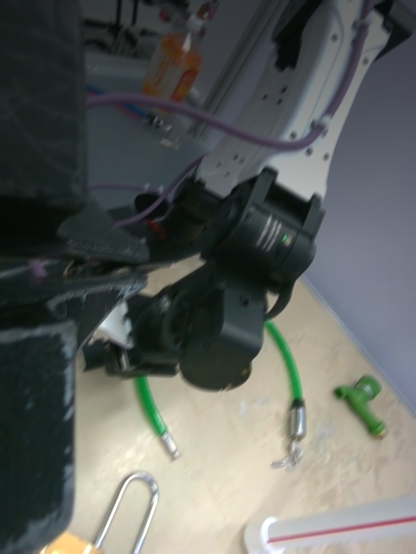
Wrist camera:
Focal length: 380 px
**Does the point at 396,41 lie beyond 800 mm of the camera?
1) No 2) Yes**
1) No

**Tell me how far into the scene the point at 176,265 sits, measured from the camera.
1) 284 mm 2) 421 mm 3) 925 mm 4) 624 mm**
4) 624 mm

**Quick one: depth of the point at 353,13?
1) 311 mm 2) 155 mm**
1) 311 mm

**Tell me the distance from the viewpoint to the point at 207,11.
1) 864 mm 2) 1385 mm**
2) 1385 mm

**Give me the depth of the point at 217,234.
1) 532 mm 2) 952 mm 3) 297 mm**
3) 297 mm

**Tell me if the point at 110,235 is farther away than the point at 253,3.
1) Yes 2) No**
2) No

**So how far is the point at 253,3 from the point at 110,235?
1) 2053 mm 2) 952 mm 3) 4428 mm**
2) 952 mm

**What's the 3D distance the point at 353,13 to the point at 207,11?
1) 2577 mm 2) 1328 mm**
2) 1328 mm

